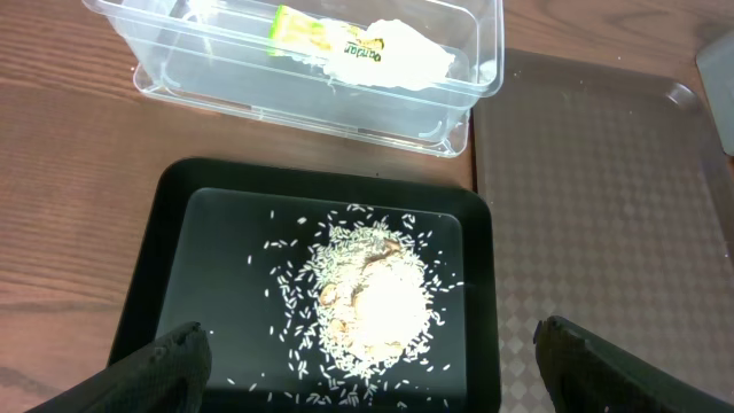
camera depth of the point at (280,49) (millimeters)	273
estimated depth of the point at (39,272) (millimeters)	286
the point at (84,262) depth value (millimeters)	294
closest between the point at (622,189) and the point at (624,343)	point at (624,343)
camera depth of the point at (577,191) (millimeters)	388
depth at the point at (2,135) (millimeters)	318
